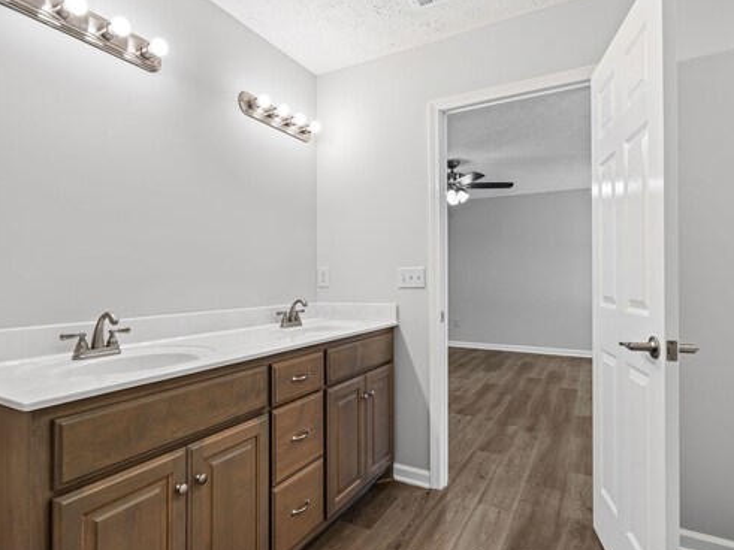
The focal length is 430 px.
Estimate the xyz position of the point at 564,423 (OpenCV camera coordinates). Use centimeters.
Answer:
(146, 110, 322)

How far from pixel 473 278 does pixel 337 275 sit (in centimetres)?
431

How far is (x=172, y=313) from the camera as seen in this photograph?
5.78ft

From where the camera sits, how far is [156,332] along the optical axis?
168 cm

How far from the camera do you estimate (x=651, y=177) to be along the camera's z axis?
1.30 meters

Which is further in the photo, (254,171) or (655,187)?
(254,171)

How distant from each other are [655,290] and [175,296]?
5.63 feet

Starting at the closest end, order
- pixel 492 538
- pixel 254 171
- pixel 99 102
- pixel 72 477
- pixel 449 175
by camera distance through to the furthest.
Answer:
pixel 72 477
pixel 99 102
pixel 492 538
pixel 254 171
pixel 449 175

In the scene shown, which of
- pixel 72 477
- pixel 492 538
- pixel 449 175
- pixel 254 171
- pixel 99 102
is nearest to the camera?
pixel 72 477

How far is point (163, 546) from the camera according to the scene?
1.10 meters

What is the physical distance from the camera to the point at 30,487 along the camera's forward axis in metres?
0.85

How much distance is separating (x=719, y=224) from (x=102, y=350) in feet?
7.57

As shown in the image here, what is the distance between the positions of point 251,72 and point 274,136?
0.33 m

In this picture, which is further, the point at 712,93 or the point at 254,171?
the point at 254,171

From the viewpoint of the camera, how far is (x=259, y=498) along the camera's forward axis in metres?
1.41

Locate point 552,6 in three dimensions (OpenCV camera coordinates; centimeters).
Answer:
(86, -125, 204)

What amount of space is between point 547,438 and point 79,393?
2.86m

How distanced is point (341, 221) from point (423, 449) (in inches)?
53.6

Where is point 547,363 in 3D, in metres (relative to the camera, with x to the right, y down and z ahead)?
(2.20, 1.09, 5.32)

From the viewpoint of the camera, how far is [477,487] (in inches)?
89.2

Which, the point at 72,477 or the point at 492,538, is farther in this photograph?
the point at 492,538

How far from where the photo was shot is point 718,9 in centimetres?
171

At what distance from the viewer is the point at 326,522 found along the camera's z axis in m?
1.78
